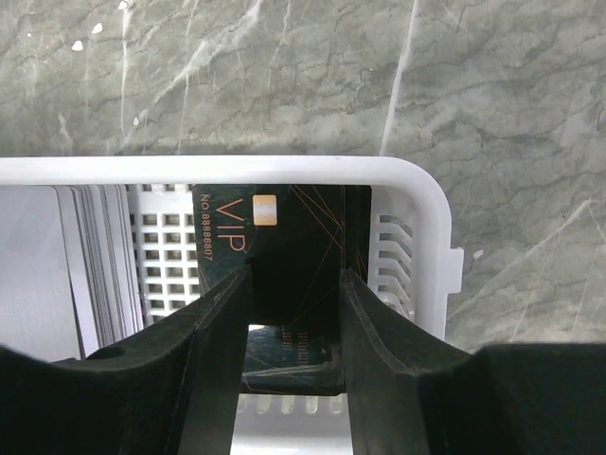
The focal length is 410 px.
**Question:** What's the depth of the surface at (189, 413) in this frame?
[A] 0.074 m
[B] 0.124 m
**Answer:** [A]

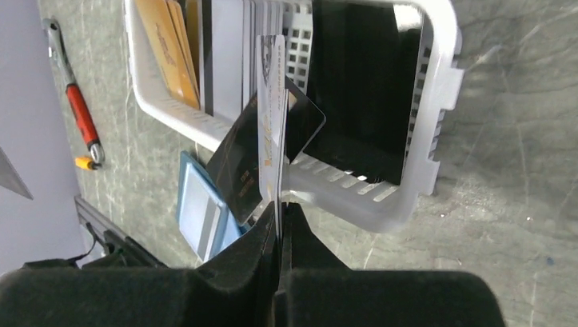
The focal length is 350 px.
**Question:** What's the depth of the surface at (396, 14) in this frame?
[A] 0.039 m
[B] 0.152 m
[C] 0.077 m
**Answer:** [B]

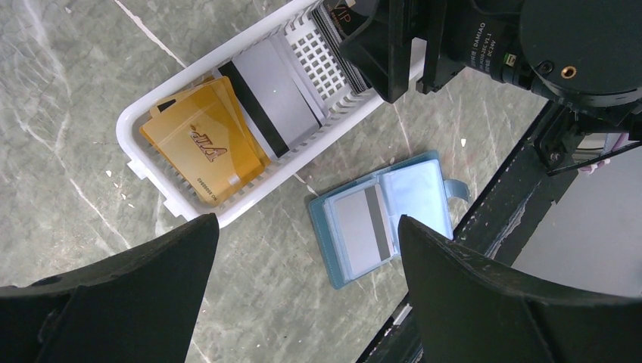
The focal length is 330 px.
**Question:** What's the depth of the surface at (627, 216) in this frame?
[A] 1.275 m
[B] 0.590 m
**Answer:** [B]

